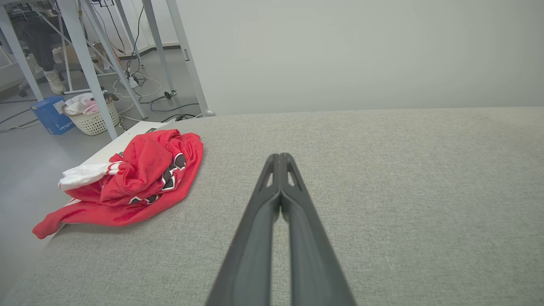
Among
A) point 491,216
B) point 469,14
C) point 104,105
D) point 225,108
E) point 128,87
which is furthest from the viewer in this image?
point 128,87

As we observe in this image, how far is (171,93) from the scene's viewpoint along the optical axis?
152.4cm

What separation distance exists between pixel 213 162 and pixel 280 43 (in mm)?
408

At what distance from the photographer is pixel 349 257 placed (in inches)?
8.02

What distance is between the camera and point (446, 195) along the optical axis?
0.244 metres

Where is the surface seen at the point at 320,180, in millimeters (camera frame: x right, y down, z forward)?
(67, 47, 281)

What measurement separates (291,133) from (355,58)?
1.143ft

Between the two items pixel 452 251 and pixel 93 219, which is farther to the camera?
pixel 93 219

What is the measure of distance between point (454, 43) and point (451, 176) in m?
0.450

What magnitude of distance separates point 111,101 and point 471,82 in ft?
5.371

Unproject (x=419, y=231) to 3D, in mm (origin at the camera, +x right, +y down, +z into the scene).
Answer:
(158, 92, 215)

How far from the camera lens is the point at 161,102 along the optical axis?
144.9 cm

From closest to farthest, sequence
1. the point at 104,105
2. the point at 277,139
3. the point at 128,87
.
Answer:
the point at 277,139, the point at 104,105, the point at 128,87

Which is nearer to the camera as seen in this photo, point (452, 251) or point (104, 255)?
point (452, 251)

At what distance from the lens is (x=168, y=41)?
258.7cm

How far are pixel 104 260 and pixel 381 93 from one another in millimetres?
715

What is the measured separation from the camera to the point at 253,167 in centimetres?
31.4

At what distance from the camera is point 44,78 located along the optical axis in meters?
1.945

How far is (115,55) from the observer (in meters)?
1.112

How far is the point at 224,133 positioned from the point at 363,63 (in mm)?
439

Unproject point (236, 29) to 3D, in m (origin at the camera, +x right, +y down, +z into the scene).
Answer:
(-0.096, -0.319, 0.563)

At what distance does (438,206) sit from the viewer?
0.234 m

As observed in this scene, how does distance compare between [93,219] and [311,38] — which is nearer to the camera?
[93,219]
